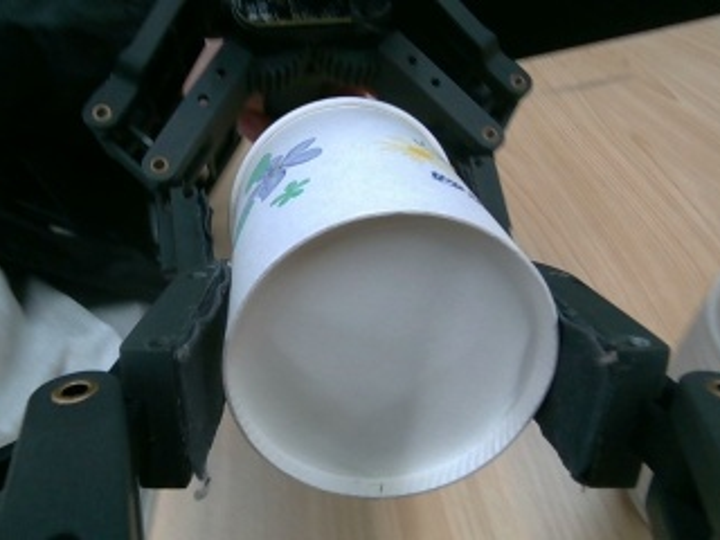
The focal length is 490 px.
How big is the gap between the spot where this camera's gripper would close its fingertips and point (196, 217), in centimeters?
5.7

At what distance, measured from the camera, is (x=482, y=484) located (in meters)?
0.221

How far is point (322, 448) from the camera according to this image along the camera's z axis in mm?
79

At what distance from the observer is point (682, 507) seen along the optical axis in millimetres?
66

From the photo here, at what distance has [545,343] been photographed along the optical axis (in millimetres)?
77

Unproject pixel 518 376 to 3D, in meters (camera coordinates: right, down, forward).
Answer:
(0.025, 0.017, 0.079)

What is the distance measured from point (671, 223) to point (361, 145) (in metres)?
0.301

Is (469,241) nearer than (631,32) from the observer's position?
Yes

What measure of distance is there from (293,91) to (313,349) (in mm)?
115

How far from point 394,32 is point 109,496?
15.1 centimetres

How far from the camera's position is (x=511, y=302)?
74mm

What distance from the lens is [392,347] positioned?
0.245ft

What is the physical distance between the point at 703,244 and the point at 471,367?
29.3 centimetres

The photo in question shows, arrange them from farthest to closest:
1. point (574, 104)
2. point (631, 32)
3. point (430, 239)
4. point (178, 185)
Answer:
point (631, 32)
point (574, 104)
point (178, 185)
point (430, 239)

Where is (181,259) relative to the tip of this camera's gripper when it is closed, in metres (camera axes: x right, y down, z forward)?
(-0.051, -0.009, 0.018)

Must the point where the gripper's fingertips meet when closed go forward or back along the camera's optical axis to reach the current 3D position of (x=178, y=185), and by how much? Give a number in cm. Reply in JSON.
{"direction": "forward", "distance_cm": 2.5}

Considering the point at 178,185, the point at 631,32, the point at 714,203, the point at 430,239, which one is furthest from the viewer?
the point at 631,32

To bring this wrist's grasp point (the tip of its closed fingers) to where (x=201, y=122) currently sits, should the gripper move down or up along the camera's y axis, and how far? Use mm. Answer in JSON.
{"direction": "up", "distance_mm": 50}

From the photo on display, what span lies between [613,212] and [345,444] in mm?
311

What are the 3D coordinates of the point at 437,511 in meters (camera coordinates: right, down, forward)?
(0.034, 0.106, 0.215)

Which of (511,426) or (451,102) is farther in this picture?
(451,102)

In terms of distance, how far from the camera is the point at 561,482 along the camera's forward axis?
0.218 metres

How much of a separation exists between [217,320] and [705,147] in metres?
0.407

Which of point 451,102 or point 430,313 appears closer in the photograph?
point 430,313

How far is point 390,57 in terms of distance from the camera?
6.07 inches

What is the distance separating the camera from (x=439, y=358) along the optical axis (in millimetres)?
76

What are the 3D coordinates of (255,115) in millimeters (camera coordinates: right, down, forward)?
(-37, -54, 168)
